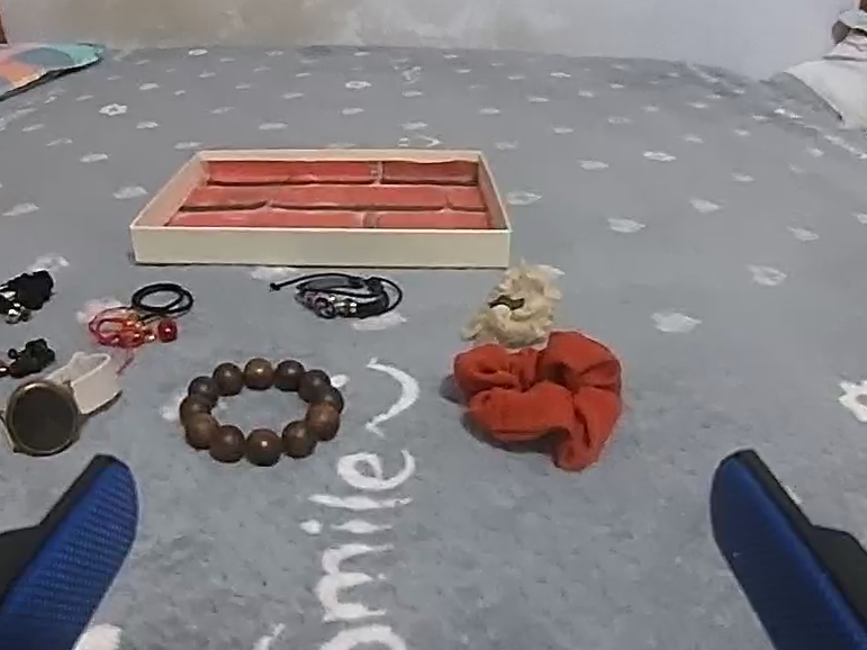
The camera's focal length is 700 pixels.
Is it true that the orange scrunchie is anywhere but the right half of the image? Return JSON. Answer: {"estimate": "no"}
If the orange scrunchie were pushed sideways toward the image's middle, would it go left or right? Return JSON. Answer: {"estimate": "left"}
